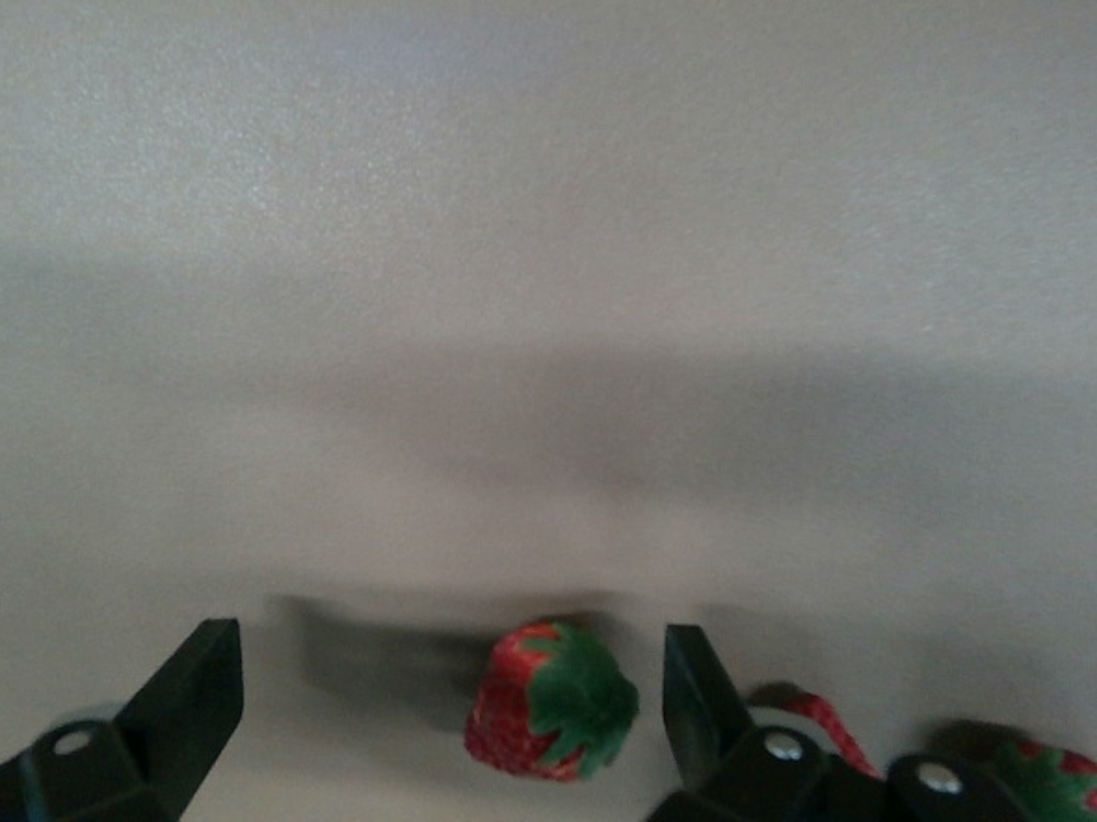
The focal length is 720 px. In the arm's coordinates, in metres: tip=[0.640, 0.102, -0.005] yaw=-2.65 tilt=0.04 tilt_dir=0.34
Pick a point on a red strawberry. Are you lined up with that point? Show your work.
Red strawberry: at (553, 715)
Spot straight below the gripper: (459, 640)
Error right in the picture: about 0.020 m
Error up in the picture: about -0.004 m
Picture right, in the arm's axes = (cos(yaw), sin(yaw)) = (cos(-2.65), sin(-2.65)) = (-0.882, -0.472)
Picture up, in the arm's axes = (-sin(yaw), cos(yaw)) = (0.472, -0.882)
Move = error right * picture right + error up * picture up = 0.020 * (-0.882, -0.472) + (-0.004) * (0.472, -0.882) = (-0.020, -0.006) m
Goal = tip + move = (0.640, 0.102) + (-0.020, -0.006) = (0.620, 0.096) m
Length of the move = sqrt((-0.020)^2 + (-0.006)^2) = 0.021 m
Lined up (within 0.02 m)? 0.021 >= 0.02, so no
